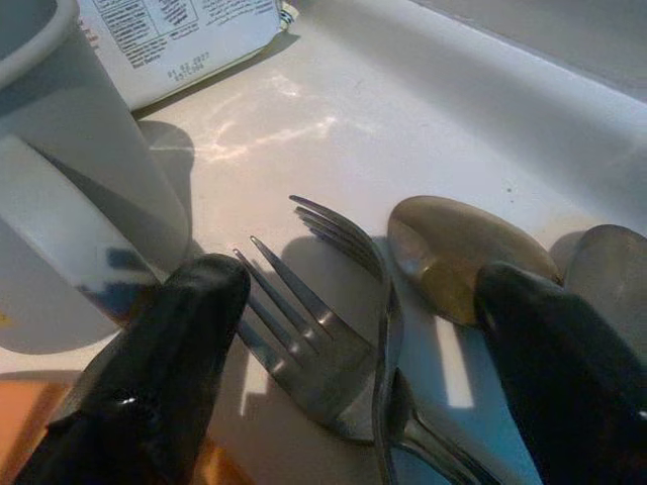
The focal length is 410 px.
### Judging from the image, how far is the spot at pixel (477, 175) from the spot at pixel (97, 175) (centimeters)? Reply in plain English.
That's roughly 12.5 centimetres.

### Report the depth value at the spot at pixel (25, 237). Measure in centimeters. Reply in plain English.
The depth is 7.3 centimetres.

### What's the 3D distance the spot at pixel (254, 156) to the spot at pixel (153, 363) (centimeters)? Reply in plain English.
I'd say 13.5 centimetres.

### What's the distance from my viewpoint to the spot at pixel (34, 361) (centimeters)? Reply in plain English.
It's 12.7 centimetres away.

